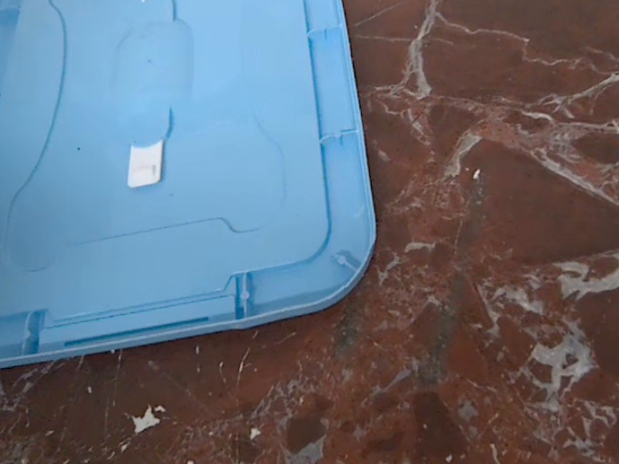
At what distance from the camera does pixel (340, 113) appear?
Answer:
33.7 centimetres
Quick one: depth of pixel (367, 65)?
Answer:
35.6 centimetres
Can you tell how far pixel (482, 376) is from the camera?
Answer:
27.3 centimetres
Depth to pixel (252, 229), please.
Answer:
31.7 centimetres
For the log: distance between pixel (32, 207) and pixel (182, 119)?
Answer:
9.4 centimetres
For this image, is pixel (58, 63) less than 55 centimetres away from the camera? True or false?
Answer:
true
